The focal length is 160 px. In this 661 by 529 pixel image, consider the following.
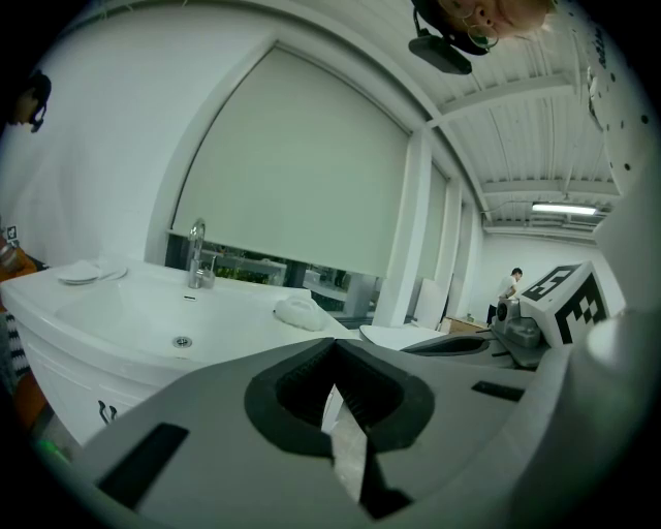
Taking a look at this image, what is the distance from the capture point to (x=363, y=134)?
100.6 cm

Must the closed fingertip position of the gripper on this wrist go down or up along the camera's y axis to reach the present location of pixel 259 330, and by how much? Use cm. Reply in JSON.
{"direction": "down", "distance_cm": 13.8}

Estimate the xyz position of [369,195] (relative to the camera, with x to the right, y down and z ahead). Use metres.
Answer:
(0.284, -0.503, 1.110)

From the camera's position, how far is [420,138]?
120.3 centimetres

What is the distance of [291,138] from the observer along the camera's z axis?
76.6cm

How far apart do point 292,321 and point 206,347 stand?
0.254 metres

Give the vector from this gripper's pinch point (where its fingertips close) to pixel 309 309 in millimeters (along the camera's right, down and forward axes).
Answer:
(-80, 100, 378)

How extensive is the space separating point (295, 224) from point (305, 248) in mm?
150

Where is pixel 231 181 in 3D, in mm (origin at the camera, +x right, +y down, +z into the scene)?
(-508, -412, 661)

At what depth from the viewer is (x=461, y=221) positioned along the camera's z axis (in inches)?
90.39

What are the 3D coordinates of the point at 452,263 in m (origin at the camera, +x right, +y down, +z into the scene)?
(1.566, 0.025, 1.717)

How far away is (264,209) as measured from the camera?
0.770 metres

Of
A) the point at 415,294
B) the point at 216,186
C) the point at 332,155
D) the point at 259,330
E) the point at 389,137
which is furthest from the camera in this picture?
the point at 415,294

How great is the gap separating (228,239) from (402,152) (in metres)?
1.632

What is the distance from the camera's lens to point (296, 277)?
0.962 meters

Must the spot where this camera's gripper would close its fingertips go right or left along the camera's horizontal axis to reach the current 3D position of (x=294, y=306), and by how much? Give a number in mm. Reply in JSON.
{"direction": "left", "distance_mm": 127}

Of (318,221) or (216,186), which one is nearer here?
(216,186)

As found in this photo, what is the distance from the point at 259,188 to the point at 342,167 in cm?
56.4

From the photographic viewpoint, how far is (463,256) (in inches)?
86.93

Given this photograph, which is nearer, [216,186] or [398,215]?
[216,186]

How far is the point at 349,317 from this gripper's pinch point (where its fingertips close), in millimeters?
1545

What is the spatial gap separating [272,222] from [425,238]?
1.611m

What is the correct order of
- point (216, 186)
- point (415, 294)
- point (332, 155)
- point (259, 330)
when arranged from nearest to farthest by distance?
point (259, 330), point (216, 186), point (332, 155), point (415, 294)

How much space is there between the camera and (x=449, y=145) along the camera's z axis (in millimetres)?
1384

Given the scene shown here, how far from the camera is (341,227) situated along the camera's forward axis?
1.024 metres

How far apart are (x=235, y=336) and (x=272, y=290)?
0.327 metres

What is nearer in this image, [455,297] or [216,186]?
[216,186]
